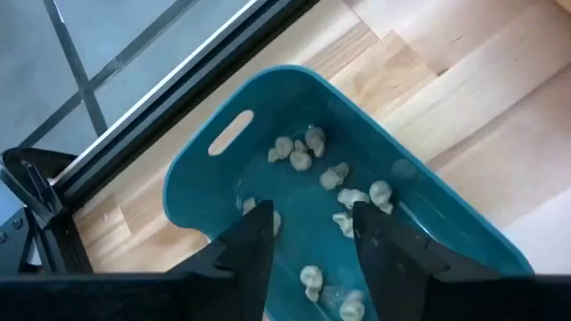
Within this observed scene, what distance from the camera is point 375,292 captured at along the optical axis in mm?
85

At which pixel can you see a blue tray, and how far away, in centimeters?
[308,218], 17.9 centimeters

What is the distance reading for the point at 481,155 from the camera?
0.16 m

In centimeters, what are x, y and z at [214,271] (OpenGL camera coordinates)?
(-1.5, -2.2, -5.7)

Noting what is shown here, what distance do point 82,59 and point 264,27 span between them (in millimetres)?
1750

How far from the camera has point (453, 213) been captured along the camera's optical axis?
0.403 ft

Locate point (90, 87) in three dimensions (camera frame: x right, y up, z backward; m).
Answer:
(-1.008, 0.384, -1.460)

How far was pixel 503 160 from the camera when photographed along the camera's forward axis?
0.16 m

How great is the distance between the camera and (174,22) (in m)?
1.34

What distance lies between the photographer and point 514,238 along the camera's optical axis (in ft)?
0.49

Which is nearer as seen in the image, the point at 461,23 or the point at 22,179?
the point at 461,23

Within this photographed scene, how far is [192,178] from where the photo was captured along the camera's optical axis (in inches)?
6.25

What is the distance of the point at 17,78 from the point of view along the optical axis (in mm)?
1667

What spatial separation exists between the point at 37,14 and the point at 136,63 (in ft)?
2.97

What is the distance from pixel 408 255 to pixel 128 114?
0.752ft

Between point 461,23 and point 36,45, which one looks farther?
point 36,45

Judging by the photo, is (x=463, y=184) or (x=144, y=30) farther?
(x=144, y=30)

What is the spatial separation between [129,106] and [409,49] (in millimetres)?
1448
